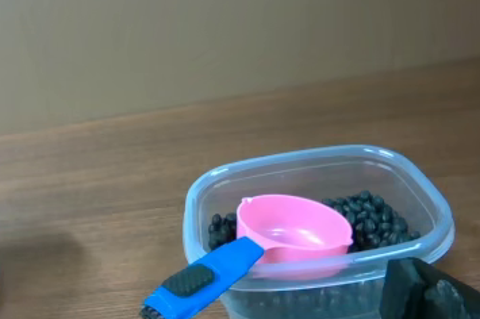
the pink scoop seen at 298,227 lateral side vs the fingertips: right
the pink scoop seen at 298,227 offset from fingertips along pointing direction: 174 millimeters
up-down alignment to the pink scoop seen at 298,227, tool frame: down 125 millimeters
